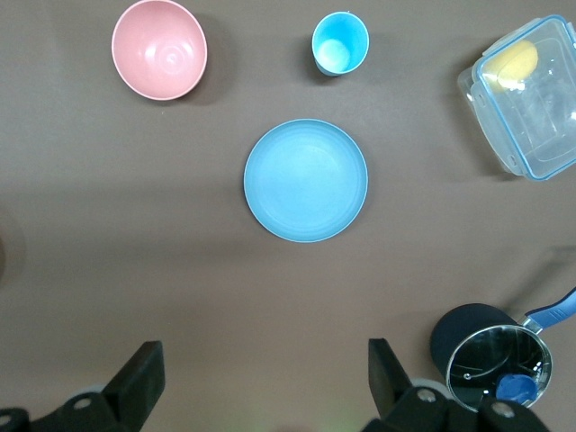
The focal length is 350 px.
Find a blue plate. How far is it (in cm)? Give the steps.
Location: (306, 180)
Edge pixels: (243, 180), (367, 180)
Size in the image = 367 - 243 = 124 px
Real size: about 20.3 cm
Distance = focal length * real size / size in the image = 350 * 20.3 / 124 = 57.3 cm
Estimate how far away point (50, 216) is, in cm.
59.8
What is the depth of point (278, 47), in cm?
53.9
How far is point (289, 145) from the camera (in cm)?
56.9
